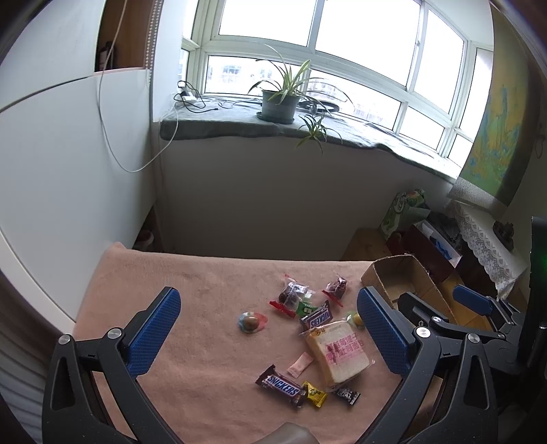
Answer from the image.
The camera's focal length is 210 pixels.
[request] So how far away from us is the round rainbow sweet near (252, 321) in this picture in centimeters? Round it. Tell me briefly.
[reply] Its depth is about 34 centimeters.
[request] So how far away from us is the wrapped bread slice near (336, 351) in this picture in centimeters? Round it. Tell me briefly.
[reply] Its depth is about 29 centimeters.
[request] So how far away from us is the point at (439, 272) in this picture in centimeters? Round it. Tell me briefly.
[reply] Its depth is about 71 centimeters.
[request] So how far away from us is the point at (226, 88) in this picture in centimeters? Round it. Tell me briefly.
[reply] Its depth is about 120 centimeters.
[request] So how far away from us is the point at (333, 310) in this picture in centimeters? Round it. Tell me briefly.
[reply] Its depth is about 39 centimeters.
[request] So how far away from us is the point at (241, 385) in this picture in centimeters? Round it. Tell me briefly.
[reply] Its depth is about 26 centimeters.
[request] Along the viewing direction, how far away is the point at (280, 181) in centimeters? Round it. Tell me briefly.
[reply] It's 82 centimeters away.
